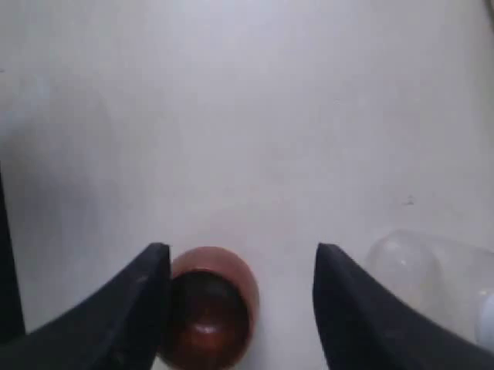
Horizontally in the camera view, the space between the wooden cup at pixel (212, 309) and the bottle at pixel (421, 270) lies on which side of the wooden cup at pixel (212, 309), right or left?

Right

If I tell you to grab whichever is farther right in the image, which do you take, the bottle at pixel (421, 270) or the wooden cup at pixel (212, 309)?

The bottle

